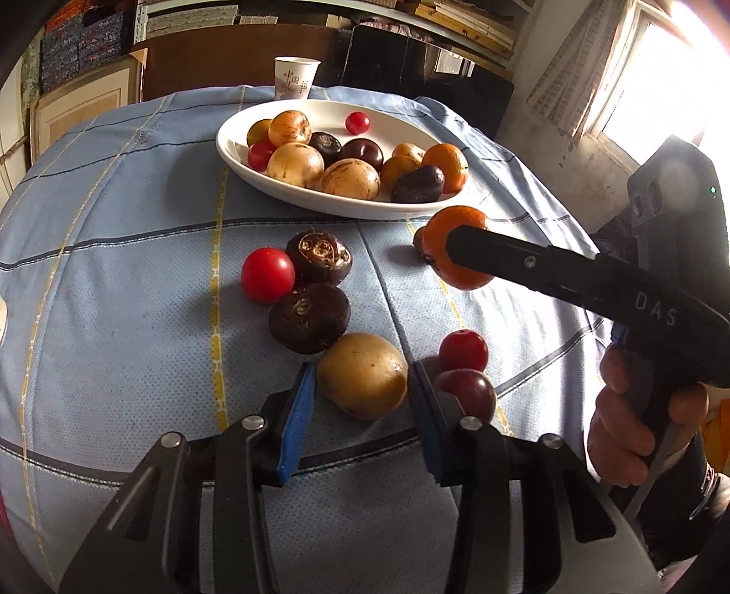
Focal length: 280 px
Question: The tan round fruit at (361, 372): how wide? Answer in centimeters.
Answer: That'd be about 4.2 centimeters.

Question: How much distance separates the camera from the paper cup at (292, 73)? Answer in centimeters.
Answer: 30.9 centimeters, roughly.

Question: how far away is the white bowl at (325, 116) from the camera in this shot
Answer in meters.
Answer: Around 0.313 meters.

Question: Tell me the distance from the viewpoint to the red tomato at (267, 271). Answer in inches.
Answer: 5.4 inches, roughly.

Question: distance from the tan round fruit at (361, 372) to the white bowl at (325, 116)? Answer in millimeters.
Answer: Approximately 339 millimeters.

